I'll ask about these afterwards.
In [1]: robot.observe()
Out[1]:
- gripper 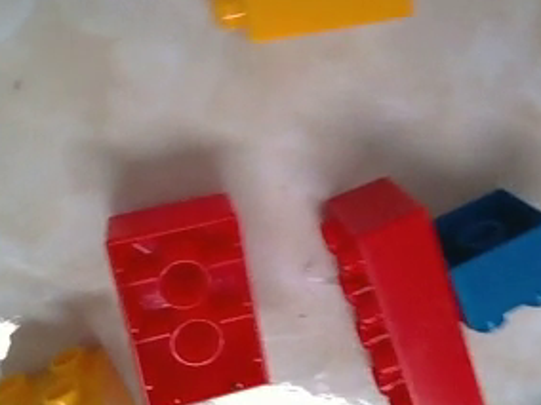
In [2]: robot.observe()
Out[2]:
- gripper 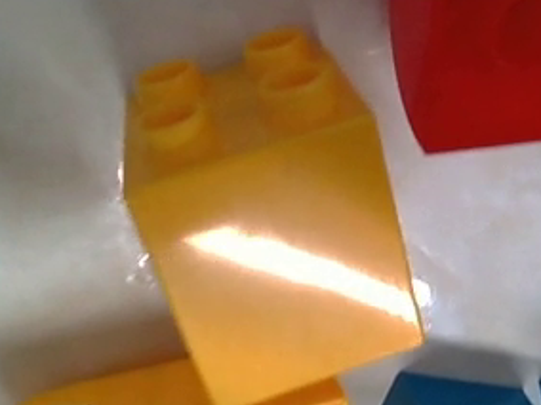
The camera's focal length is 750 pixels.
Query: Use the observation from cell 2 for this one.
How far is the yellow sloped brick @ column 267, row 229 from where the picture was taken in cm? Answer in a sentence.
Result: I'd say 9.4 cm.
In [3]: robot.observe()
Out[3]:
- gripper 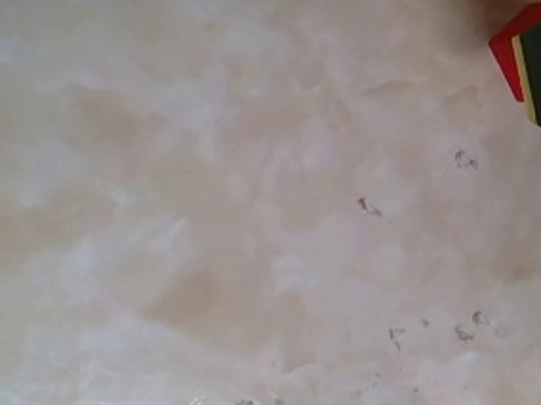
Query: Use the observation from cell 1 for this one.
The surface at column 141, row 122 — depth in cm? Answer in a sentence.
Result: Its depth is about 19.4 cm.
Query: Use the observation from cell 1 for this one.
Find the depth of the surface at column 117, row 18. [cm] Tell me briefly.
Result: 18.6 cm or so.
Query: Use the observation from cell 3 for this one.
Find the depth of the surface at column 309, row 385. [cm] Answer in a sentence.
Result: It's 28.3 cm away.
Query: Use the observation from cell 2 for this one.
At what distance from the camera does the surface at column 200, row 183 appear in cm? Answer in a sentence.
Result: It's about 9.0 cm away.
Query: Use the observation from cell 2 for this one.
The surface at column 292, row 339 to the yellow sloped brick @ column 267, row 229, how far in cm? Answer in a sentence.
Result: It's about 1.8 cm.
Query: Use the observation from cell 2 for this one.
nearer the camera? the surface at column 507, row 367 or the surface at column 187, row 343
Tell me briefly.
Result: The surface at column 187, row 343.
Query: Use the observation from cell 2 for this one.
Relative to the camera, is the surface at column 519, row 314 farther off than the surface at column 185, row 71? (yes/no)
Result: Yes
